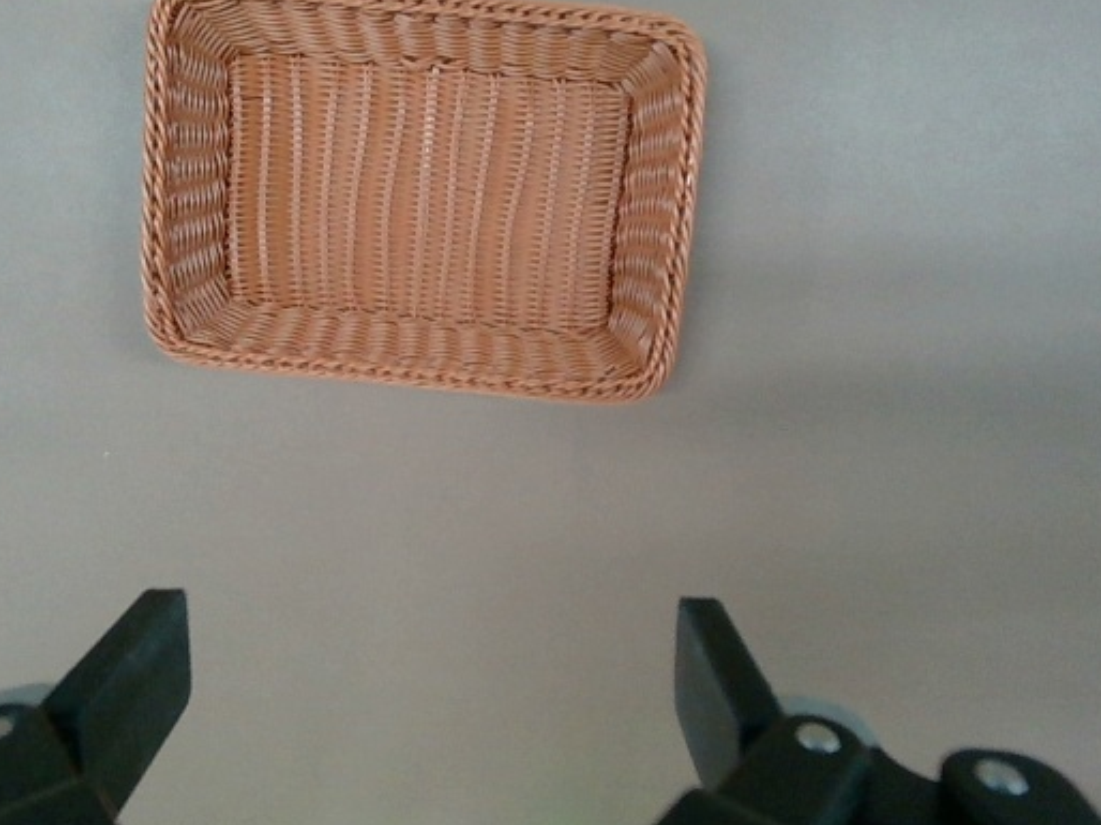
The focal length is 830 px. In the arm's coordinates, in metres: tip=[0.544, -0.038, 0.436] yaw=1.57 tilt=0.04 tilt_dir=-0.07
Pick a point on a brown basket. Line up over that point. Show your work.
Brown basket: at (416, 185)
Where the gripper would land: (473, 343)
Error right in the picture ≈ -0.037 m
Error up in the picture ≈ 0.108 m
Picture right, in the arm's axes = (cos(yaw), sin(yaw)) = (cos(1.57), sin(1.57)) = (0.001, 1.000)
Picture up, in the arm's axes = (-sin(yaw), cos(yaw)) = (-1.000, 0.001)
Move = error right × picture right + error up × picture up = -0.037 × (0.001, 1.000) + 0.108 × (-1.000, 0.001) = (-0.108, -0.037) m
New position = tip + move = (0.544, -0.038) + (-0.108, -0.037) = (0.436, -0.075) m
Distance to move = √((-0.108)² + (-0.037)²) = 0.114 m
Lined up already (within 0.02 m)? 0.114 ≥ 0.02, so no
